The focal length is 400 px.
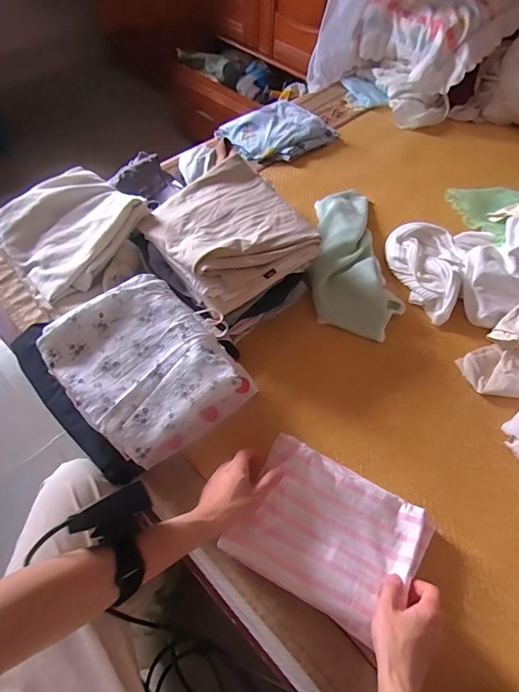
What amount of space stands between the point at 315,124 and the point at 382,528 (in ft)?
3.164

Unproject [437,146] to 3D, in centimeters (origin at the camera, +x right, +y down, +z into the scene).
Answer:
(45.2, -50.5, 103.9)

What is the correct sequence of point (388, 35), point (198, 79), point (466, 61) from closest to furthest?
point (466, 61), point (388, 35), point (198, 79)

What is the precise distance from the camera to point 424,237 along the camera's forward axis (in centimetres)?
78.8

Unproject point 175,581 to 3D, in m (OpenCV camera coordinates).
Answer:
(-0.180, 0.507, 0.848)

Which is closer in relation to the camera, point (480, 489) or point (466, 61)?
point (480, 489)

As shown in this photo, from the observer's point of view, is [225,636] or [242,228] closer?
[242,228]

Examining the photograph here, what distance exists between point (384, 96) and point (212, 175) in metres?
0.741

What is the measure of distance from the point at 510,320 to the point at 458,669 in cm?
52.2

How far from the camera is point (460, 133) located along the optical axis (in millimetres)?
1089

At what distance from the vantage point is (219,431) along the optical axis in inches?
23.27

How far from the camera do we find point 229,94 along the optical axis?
1.562m

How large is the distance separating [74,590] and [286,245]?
1.677ft

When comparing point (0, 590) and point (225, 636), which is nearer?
point (0, 590)

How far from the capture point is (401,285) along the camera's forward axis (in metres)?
0.766

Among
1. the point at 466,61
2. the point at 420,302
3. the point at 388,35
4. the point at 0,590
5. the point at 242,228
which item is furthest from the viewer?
the point at 388,35

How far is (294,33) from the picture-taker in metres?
1.393

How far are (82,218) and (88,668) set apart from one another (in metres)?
0.655

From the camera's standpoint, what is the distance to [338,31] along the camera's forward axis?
1155mm

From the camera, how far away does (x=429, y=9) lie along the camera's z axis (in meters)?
1.058

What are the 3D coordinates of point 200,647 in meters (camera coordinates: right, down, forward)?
(-0.074, 0.376, 0.489)

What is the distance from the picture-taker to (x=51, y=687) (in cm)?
37.9

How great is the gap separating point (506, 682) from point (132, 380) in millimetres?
557
